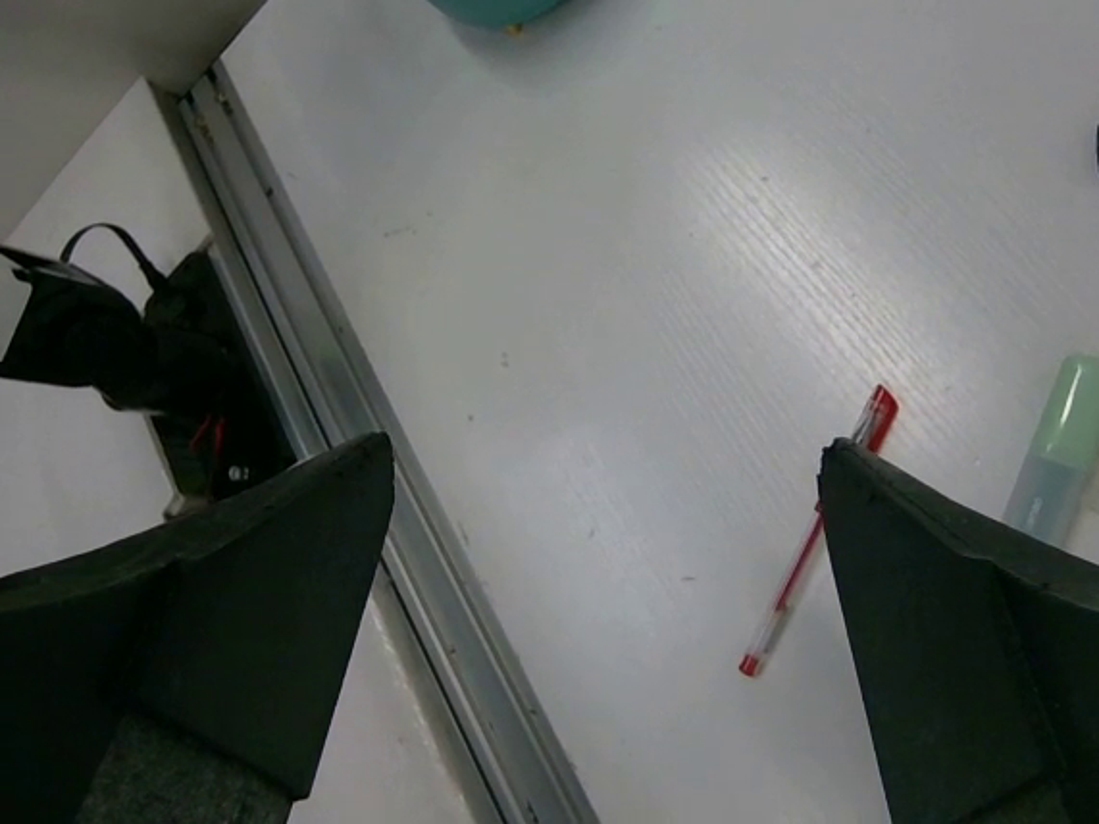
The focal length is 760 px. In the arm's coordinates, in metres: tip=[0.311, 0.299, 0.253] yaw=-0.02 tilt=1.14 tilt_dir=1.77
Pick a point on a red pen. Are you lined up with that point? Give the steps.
Red pen: at (878, 414)
Where the gripper would land if lowered straight down: (827, 496)
Gap right in the image: about 0.026 m
Gap up in the image: about 0.036 m
Image right, in the arm's axes = (cos(yaw), sin(yaw)) = (cos(-0.02), sin(-0.02)) = (1.000, -0.020)
Image up, in the arm's axes = (-sin(yaw), cos(yaw)) = (0.020, 1.000)
Move = gap right * image right + gap up * image up = 0.026 * (1.000, -0.020) + 0.036 * (0.020, 1.000) = (0.027, 0.035) m
New position = tip + move = (0.311, 0.299) + (0.027, 0.035) = (0.338, 0.334) m
Distance to move = sqrt(0.027^2 + 0.035^2) = 0.044 m
Lined up (within 0.02 m)? 0.044 >= 0.02, so no
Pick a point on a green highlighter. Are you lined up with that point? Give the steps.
Green highlighter: at (1088, 391)
Where the gripper would land if lowered straight down: (827, 496)
Gap right in the image: about 0.110 m
Gap up in the image: about 0.039 m
Image right, in the arm's axes = (cos(yaw), sin(yaw)) = (cos(-0.02), sin(-0.02)) = (1.000, -0.020)
Image up, in the arm's axes = (-sin(yaw), cos(yaw)) = (0.020, 1.000)
Move = gap right * image right + gap up * image up = 0.110 * (1.000, -0.020) + 0.039 * (0.020, 1.000) = (0.111, 0.037) m
New position = tip + move = (0.311, 0.299) + (0.111, 0.037) = (0.422, 0.336) m
Distance to move = sqrt(0.111^2 + 0.037^2) = 0.117 m
Lined up (within 0.02 m)? 0.117 >= 0.02, so no
